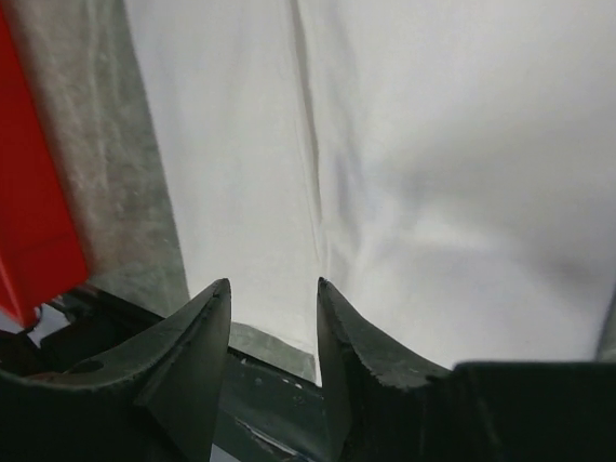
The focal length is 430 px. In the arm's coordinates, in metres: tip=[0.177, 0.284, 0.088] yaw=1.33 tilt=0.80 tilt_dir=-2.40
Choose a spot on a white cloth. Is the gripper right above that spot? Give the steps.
White cloth: at (467, 100)
Spot straight below the gripper: (383, 222)
Error right in the image ≈ 0.029 m
Error up in the image ≈ 0.059 m
Image right, in the arm's axes = (cos(yaw), sin(yaw)) = (cos(1.33), sin(1.33)) = (0.238, 0.971)
Image up, in the arm's axes = (-sin(yaw), cos(yaw)) = (-0.971, 0.238)
Move = error right × image right + error up × image up = 0.029 × (0.238, 0.971) + 0.059 × (-0.971, 0.238) = (-0.050, 0.042) m
New position = tip + move = (0.177, 0.284) + (-0.050, 0.042) = (0.127, 0.326) m
Distance to move = √((-0.050)² + 0.042²) = 0.065 m
Lined up (within 0.02 m)? 0.065 ≥ 0.02, so no
